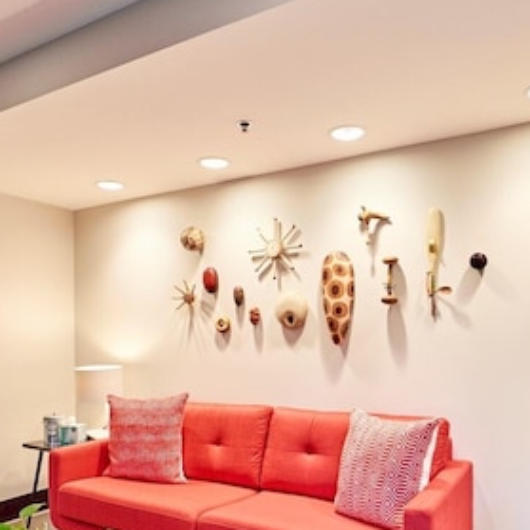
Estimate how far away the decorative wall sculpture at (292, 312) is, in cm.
323.6
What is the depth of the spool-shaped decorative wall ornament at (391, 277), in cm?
295.7
